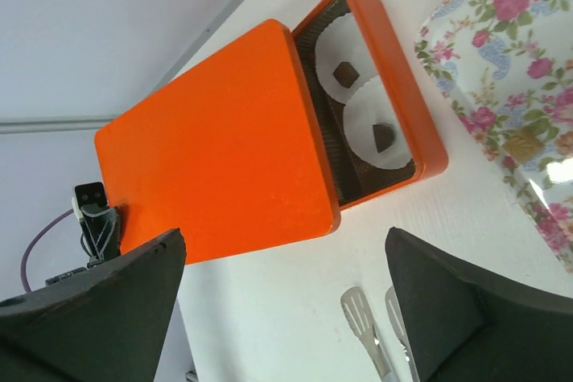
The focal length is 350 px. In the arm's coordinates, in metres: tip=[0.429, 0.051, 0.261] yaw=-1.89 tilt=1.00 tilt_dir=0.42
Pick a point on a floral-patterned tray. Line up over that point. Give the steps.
Floral-patterned tray: at (522, 55)
Where the gripper would land: (484, 171)
Gap right in the image ~ 0.021 m
Gap up in the image ~ 0.096 m
Image right, in the arm's axes = (cos(yaw), sin(yaw)) = (cos(-1.89), sin(-1.89)) = (-0.314, -0.949)
Image up, in the arm's axes = (-sin(yaw), cos(yaw)) = (0.949, -0.314)
Move = gap right * image right + gap up * image up = 0.021 * (-0.314, -0.949) + 0.096 * (0.949, -0.314) = (0.085, -0.050) m
New position = tip + move = (0.429, 0.051) + (0.085, -0.050) = (0.514, 0.001) m
Length of the move = sqrt(0.085**2 + (-0.050)**2) = 0.099 m
Lined up before moving (within 0.02 m)? 0.099 >= 0.02, so no
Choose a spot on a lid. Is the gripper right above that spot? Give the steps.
Lid: at (212, 154)
Where the gripper would land: (484, 171)
Gap right in the image ~ -0.198 m
Gap up in the image ~ 0.013 m
Image right, in the arm's axes = (cos(yaw), sin(yaw)) = (cos(-1.89), sin(-1.89)) = (-0.314, -0.949)
Image up, in the arm's axes = (-sin(yaw), cos(yaw)) = (0.949, -0.314)
Move = gap right * image right + gap up * image up = -0.198 * (-0.314, -0.949) + 0.013 * (0.949, -0.314) = (0.075, 0.184) m
New position = tip + move = (0.429, 0.051) + (0.075, 0.184) = (0.504, 0.235) m
Length of the move = sqrt(0.075**2 + 0.184**2) = 0.199 m
Lined up (within 0.02 m)? 0.199 >= 0.02, so no
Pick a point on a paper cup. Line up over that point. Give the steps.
Paper cup: at (368, 112)
Where the gripper would land: (484, 171)
Gap right in the image ~ -0.114 m
Gap up in the image ~ 0.054 m
Image right, in the arm's axes = (cos(yaw), sin(yaw)) = (cos(-1.89), sin(-1.89)) = (-0.314, -0.949)
Image up, in the arm's axes = (-sin(yaw), cos(yaw)) = (0.949, -0.314)
Move = gap right * image right + gap up * image up = -0.114 * (-0.314, -0.949) + 0.054 * (0.949, -0.314) = (0.087, 0.091) m
New position = tip + move = (0.429, 0.051) + (0.087, 0.091) = (0.516, 0.142) m
Length of the move = sqrt(0.087**2 + 0.091**2) = 0.126 m
Lined up before moving (within 0.02 m)? 0.126 >= 0.02, so no
